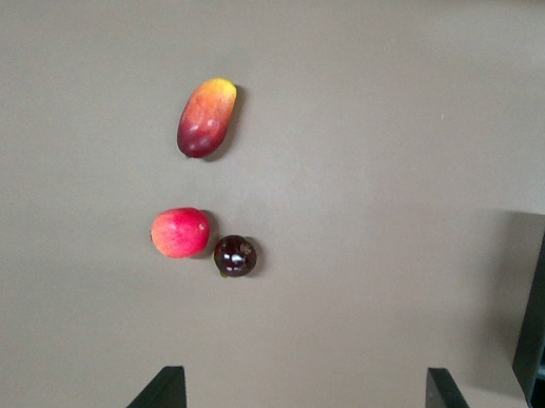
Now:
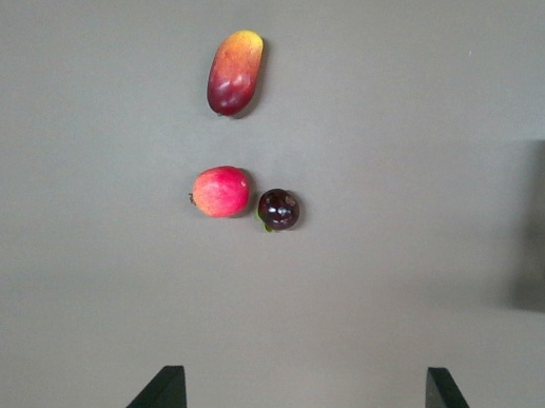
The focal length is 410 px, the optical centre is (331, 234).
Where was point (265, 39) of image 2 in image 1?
[240, 88]
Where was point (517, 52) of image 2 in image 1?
[491, 119]
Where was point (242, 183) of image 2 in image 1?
[201, 227]
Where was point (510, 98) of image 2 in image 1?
[481, 165]
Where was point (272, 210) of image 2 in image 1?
[226, 256]
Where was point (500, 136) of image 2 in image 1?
[468, 203]
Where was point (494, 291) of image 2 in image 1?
[453, 365]
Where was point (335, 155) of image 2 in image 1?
[299, 206]
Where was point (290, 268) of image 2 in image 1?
[244, 316]
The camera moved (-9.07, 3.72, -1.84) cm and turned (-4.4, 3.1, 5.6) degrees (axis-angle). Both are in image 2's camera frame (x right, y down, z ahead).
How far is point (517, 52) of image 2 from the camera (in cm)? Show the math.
Same point in image 1: (491, 119)
Lens distortion: small
Without the rotation = (491, 119) rotated by (4.4, -3.1, -5.6) degrees = (456, 73)
Shift in x = 456 - 517 = -61 px
Pixels from centre = 456 - 331 = 125 px
Depth = (focal length · move right - pixels from centre · move ahead) / shift = (410 · (-9.07) - 125 · (-1.84)) / (-61) = (-3718.7 - (-230)) / (-61) = -3488.7 / (-61) = 57.2 cm
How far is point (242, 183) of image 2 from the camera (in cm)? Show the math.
Same point in image 1: (201, 227)
Lens distortion: small
Without the rotation = (201, 227) rotated by (4.4, -3.1, -5.6) degrees = (174, 209)
Shift in x = 174 - 242 = -68 px
Pixels from centre = 174 - 331 = -157 px
Depth = (focal length · move right - pixels from centre · move ahead) / shift = (410 · (-9.07) - (-157) · (-1.84)) / (-68) = (-3718.7 - 288.88) / (-68) = -4007.58 / (-68) = 58.9 cm
